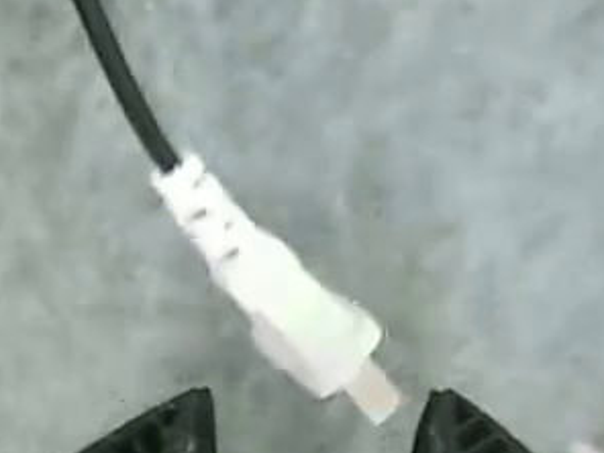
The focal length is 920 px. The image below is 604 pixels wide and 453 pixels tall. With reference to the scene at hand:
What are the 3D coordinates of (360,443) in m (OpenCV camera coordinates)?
(0.013, 0.049, 0.210)

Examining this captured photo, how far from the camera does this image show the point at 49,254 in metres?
0.16

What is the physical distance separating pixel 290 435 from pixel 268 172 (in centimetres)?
6.1

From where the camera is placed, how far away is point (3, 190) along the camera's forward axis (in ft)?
0.49

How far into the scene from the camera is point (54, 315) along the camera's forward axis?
162 millimetres

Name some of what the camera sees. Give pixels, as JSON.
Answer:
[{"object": "black cable", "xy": [276, 311]}]

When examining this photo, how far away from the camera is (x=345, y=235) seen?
189mm

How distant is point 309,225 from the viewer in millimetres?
185

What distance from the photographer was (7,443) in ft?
0.55

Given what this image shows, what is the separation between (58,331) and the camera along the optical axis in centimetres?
16.4

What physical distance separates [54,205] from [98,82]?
0.073 ft

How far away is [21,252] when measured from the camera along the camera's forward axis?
154 mm

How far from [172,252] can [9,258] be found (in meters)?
0.03

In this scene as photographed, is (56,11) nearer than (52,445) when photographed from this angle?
Yes

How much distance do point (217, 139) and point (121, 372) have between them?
4.8 centimetres

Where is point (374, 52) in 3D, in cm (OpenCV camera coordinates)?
(1.4, -3.3, 17.8)
